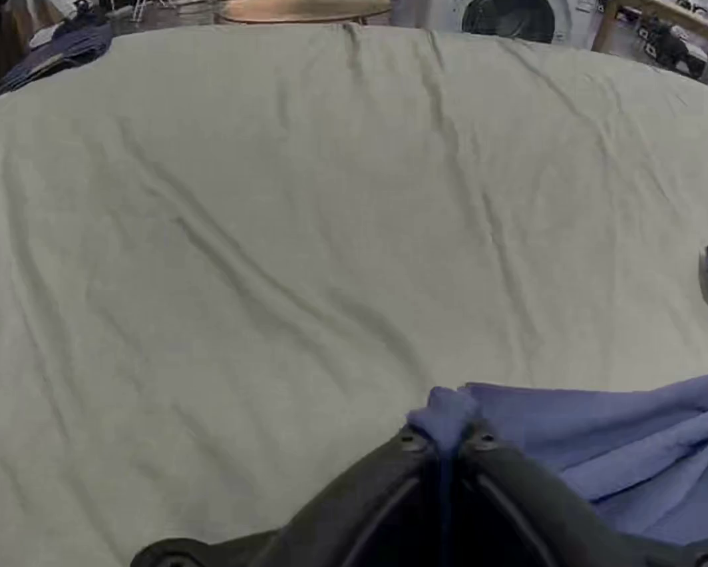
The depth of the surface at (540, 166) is 34.3 cm.
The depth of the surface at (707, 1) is 184.8 cm.
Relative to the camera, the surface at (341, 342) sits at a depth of 23.4 cm.
